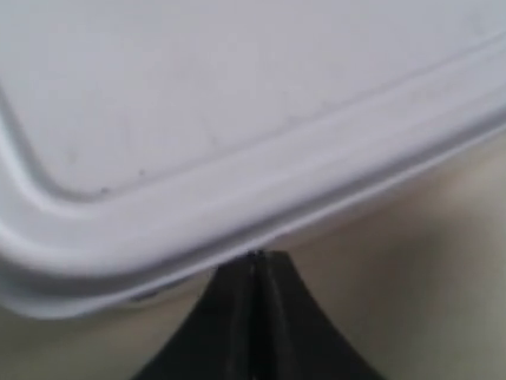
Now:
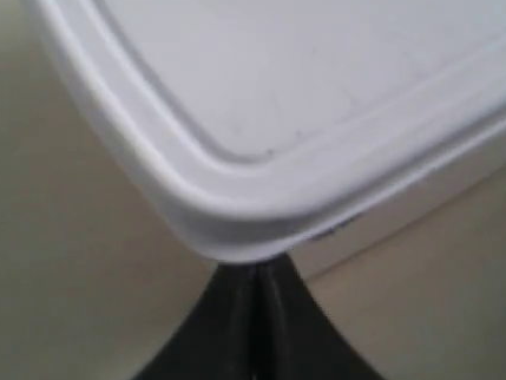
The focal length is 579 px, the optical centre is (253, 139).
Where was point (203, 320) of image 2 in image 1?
on the gripper
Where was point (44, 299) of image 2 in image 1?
out of view
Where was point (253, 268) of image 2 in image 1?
on the gripper
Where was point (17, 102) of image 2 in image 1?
out of view
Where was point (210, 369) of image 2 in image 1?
on the gripper
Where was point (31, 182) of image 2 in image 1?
out of view
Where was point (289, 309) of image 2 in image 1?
on the gripper
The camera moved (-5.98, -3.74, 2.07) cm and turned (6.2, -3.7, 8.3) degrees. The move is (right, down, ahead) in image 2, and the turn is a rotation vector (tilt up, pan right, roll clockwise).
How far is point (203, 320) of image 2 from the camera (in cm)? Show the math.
Same point in image 1: it moves with the camera, so can't triangulate
Depth ≈ 8.8 cm
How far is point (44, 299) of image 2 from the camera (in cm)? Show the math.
Same point in image 1: out of view, so can't triangulate
Depth ≈ 16.5 cm
